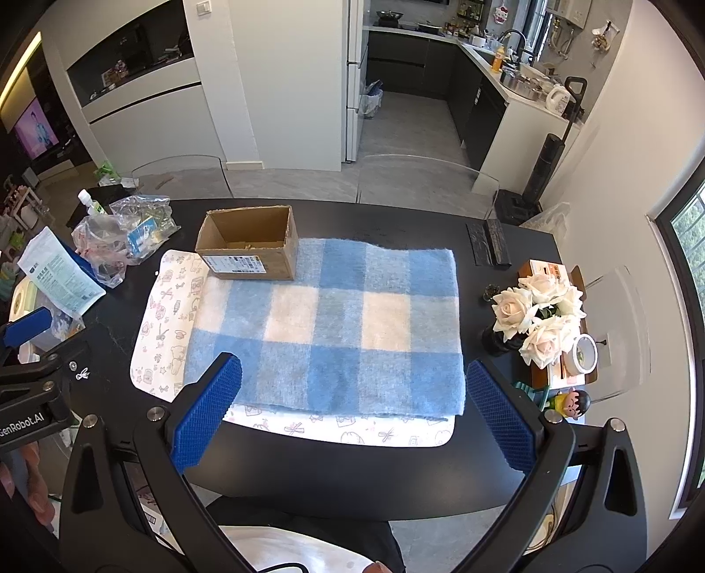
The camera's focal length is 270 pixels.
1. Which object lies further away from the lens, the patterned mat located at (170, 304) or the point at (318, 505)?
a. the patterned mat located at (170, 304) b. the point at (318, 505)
a.
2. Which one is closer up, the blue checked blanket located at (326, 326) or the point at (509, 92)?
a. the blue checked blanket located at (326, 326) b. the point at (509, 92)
a.
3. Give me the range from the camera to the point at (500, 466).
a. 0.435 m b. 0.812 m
a.
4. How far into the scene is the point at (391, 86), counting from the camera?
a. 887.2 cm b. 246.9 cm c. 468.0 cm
b.
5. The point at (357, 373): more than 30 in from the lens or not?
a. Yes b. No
b.
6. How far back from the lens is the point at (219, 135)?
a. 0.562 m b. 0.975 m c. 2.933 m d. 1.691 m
d.
